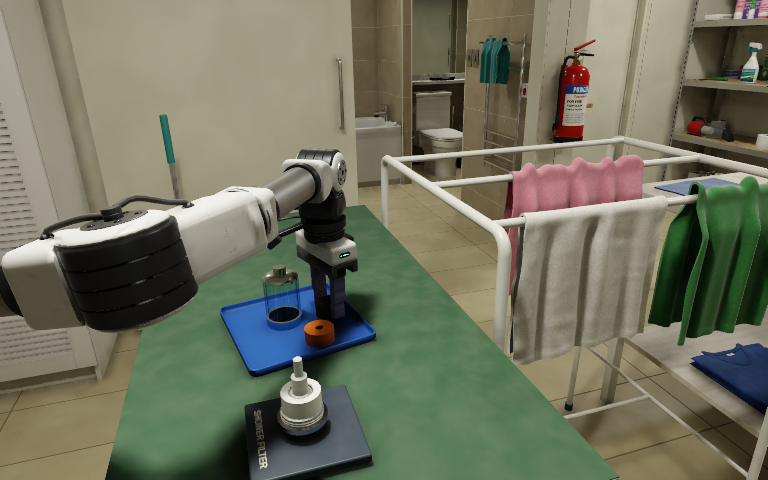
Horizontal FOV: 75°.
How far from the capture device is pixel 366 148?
4577 mm

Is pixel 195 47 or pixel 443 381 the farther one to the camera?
pixel 195 47

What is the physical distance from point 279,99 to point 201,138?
37.9 cm

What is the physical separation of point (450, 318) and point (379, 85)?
15.054 ft

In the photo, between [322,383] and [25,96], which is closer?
[322,383]

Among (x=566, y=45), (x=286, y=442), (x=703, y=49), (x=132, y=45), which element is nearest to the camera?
(x=286, y=442)

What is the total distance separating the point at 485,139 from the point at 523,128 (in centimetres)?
39.1

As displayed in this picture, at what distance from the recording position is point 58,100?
78.03 inches

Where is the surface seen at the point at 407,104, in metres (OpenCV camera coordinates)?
(0.212, -1.222, 4.538)

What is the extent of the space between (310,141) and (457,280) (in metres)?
1.15

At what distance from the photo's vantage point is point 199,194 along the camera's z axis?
226.9 cm

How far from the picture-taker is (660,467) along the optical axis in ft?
5.24

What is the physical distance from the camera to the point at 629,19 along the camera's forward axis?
3.79 metres

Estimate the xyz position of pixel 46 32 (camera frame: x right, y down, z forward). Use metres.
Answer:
(-1.303, -0.801, 1.942)

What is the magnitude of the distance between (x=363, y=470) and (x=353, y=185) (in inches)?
78.73

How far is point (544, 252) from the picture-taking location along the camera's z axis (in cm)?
83.6

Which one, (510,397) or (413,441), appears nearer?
(413,441)

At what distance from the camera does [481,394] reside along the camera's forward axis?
0.66 meters

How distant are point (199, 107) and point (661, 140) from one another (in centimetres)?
371.7

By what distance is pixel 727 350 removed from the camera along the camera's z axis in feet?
5.33

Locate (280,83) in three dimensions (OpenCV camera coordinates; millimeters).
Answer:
(-454, -687, 2209)

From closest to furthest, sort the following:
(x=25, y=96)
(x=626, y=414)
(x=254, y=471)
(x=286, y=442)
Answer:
(x=254, y=471), (x=286, y=442), (x=25, y=96), (x=626, y=414)

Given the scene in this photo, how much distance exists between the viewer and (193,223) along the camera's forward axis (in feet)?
1.46
